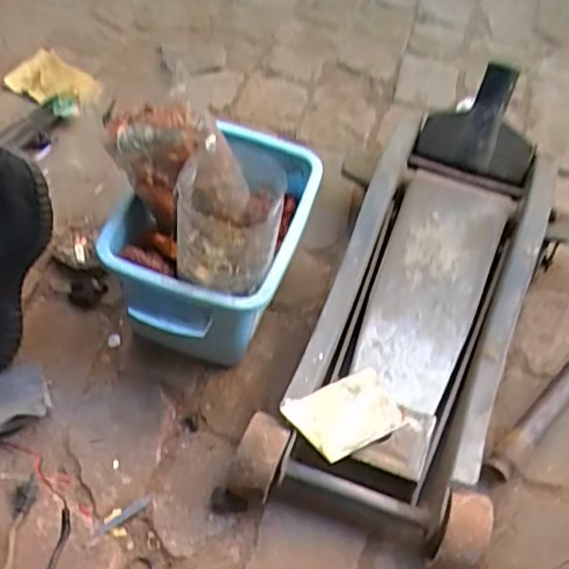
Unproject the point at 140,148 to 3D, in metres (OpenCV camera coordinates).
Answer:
(-0.145, -0.136, 0.675)

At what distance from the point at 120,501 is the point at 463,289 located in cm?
45.9

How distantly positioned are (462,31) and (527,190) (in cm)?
62.9

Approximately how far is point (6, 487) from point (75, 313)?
232mm

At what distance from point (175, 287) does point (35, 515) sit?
0.280 meters

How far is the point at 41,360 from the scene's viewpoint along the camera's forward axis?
790 millimetres

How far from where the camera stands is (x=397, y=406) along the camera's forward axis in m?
0.712

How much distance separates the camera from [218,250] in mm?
650

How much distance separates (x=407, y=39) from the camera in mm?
1402

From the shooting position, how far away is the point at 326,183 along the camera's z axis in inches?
39.02

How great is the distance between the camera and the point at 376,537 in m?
0.686

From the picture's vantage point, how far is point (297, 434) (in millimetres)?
675

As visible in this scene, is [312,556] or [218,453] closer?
[312,556]

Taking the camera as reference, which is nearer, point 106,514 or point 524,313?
point 106,514

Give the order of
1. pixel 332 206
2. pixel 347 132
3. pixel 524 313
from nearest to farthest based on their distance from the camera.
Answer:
1. pixel 524 313
2. pixel 332 206
3. pixel 347 132

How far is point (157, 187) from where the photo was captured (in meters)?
0.702

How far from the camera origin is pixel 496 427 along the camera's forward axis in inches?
30.21

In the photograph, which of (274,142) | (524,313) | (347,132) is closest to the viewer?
(274,142)

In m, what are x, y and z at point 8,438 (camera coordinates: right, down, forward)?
(-0.306, 0.171, 0.717)

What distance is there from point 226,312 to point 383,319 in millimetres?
194

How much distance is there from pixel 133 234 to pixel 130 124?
0.127m

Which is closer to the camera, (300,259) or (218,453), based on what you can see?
(218,453)

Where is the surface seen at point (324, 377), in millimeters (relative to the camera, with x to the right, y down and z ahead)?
(45, 104, 724)
